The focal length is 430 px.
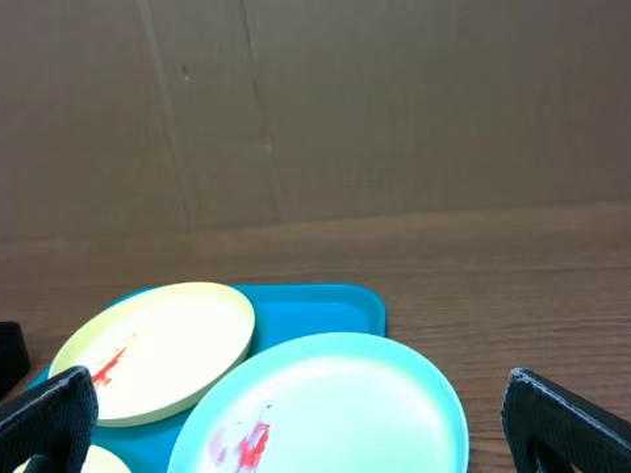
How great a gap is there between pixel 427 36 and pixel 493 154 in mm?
173

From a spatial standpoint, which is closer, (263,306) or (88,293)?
(263,306)

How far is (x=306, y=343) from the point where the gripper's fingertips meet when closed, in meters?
0.249

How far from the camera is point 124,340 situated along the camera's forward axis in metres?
0.413

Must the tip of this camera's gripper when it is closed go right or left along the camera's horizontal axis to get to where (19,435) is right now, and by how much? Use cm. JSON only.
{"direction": "left", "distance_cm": 4.5}

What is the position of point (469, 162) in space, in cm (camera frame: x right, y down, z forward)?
(20.6, -9.9, 57.7)

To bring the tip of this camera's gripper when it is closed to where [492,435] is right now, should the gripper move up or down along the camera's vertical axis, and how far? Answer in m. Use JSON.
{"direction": "down", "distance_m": 0.094}

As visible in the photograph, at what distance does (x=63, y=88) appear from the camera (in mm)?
613

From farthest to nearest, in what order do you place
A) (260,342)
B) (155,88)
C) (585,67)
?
(155,88)
(585,67)
(260,342)

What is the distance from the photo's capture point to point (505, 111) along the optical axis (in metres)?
0.545

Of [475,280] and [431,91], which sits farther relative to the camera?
[431,91]

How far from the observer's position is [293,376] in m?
0.331

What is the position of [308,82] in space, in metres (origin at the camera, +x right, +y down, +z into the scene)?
(-0.010, -0.204, 0.563)

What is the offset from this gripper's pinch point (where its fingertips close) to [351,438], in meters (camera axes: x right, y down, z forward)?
(0.028, 0.098, 0.186)

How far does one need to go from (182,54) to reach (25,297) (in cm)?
38.4

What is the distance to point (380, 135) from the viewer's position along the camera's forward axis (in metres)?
0.579

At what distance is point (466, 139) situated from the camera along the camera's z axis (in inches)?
22.29

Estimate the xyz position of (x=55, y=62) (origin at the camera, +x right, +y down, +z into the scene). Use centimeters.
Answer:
(-37.7, -25.3, 59.7)

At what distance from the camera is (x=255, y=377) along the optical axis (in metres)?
0.327

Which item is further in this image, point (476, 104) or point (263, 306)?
point (476, 104)

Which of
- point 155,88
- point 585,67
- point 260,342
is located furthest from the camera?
point 155,88

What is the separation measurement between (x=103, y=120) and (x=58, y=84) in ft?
0.265

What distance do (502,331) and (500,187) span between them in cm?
27.7

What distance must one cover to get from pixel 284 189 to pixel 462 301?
1.030 feet

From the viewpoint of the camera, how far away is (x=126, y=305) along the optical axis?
444 mm

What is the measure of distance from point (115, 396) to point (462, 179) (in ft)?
1.595

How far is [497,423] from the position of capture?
0.942 ft
